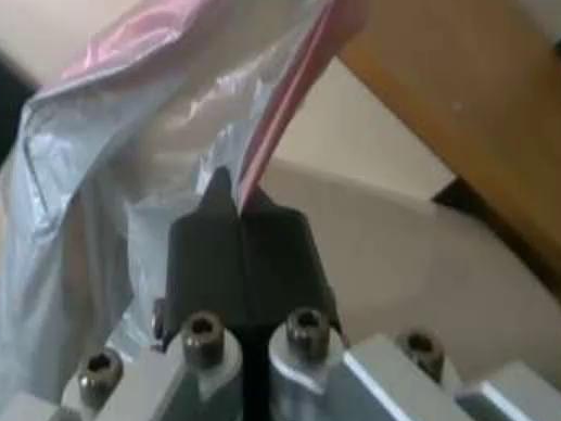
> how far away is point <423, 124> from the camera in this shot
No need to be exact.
The camera is 33 centimetres from point <423, 124>.
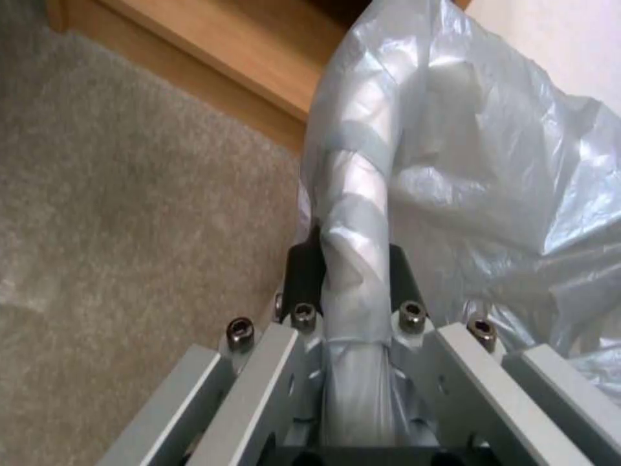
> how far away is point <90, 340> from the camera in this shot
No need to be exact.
The camera is 28 centimetres from point <90, 340>.
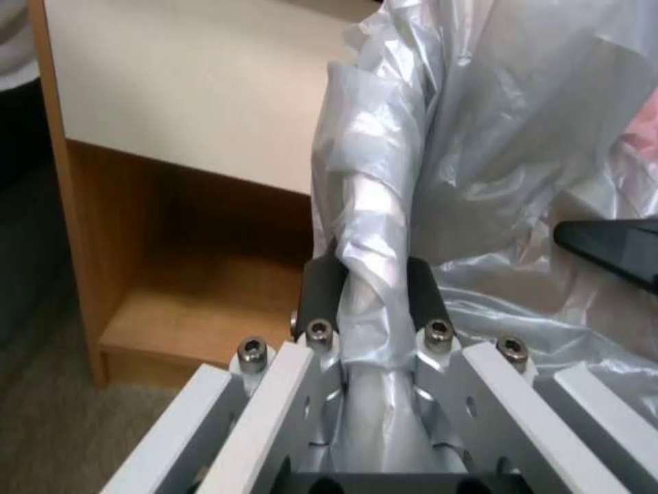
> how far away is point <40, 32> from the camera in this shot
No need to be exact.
The camera is 28 centimetres from point <40, 32>.
